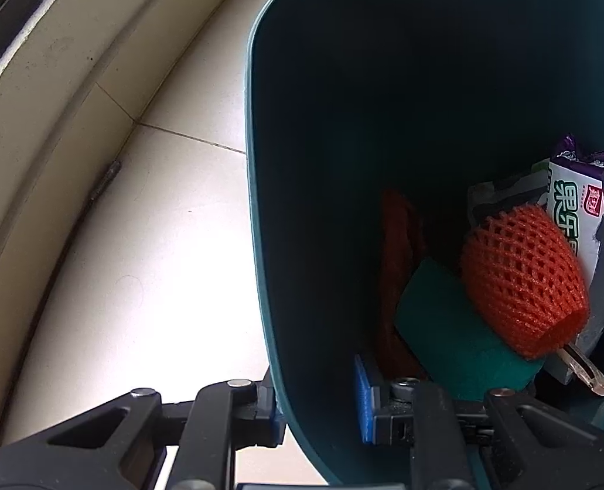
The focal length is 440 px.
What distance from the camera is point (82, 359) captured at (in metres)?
0.444

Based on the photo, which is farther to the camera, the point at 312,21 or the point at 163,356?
the point at 163,356

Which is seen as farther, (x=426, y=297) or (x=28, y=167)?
(x=28, y=167)

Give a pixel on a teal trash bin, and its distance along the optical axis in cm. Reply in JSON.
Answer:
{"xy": [444, 60], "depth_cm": 19.7}

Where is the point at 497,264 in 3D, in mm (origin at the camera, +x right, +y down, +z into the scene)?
(115, 11, 240)

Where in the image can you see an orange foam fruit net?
[525,288]

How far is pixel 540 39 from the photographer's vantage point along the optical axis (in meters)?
0.180

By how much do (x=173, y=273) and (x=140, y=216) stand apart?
0.089 meters

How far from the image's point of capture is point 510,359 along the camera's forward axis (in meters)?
0.249

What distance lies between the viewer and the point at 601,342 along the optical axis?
25.5cm

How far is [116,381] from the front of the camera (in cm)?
42.3

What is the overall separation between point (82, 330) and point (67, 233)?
130 millimetres

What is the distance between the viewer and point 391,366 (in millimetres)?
266

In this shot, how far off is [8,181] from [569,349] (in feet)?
1.843

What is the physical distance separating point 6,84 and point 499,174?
0.490m

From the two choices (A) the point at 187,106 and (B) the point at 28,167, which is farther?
(A) the point at 187,106

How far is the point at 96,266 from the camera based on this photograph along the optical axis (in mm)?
477

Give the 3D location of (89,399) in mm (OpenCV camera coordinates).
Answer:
(-240, 170, 425)

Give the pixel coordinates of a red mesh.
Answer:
(399, 253)

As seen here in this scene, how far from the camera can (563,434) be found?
2.76 inches
